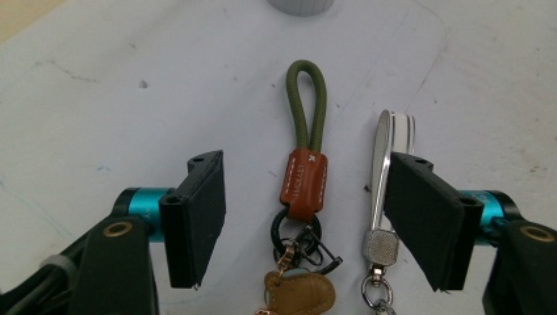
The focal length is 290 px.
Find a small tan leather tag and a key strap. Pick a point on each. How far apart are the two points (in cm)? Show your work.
Small tan leather tag: pixel (300, 292), depth ≈ 13.9 cm
Key strap: pixel (305, 150), depth ≈ 16.2 cm
Difference across the image ≈ 7.0 cm
Depth difference = 16.2 - 13.9 = 2.3 cm
Distance = √(difference across the image² + depth difference²) = √(7.0² + 2.3²) = 7.4 cm
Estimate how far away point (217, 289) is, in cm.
14.3
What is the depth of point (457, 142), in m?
0.187
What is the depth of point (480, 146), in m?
0.187
